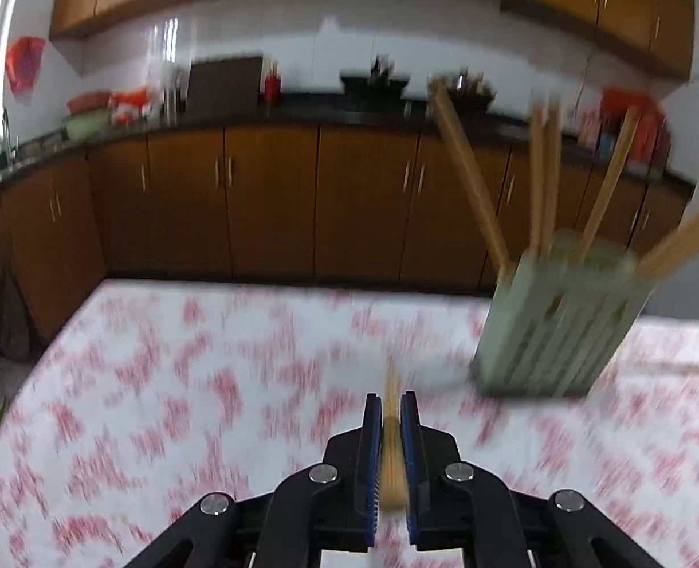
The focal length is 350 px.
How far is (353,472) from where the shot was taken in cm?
8.0

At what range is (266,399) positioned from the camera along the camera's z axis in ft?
0.93

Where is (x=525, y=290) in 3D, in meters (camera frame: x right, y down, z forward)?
(0.122, 0.003, 0.226)

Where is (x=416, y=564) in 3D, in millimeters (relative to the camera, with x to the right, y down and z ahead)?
(37, 175, 167)

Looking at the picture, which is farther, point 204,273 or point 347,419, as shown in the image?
point 204,273

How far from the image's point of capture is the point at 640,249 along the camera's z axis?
4.557 feet

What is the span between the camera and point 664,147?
1274mm

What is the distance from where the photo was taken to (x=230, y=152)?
128.5 centimetres

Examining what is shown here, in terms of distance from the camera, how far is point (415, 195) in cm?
136.5

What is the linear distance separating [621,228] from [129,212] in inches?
92.91

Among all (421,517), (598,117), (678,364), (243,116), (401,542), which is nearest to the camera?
(421,517)

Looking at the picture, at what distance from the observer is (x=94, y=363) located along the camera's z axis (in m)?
0.29

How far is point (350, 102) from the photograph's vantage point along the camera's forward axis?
4.955 ft

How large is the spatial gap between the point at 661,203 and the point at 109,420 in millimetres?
2125

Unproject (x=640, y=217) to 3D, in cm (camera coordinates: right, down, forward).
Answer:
(143.1, -37.7, 130.2)

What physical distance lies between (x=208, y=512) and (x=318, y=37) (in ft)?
6.44

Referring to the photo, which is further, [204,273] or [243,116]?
[204,273]

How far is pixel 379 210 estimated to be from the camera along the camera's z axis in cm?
140.3

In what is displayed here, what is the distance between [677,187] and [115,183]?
2845 millimetres

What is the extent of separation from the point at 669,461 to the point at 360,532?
1.185 ft

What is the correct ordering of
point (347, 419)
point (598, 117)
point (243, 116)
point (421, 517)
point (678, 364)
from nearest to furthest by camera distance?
point (421, 517), point (347, 419), point (678, 364), point (243, 116), point (598, 117)

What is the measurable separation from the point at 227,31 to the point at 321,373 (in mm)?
1974

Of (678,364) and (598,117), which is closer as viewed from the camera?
(678,364)
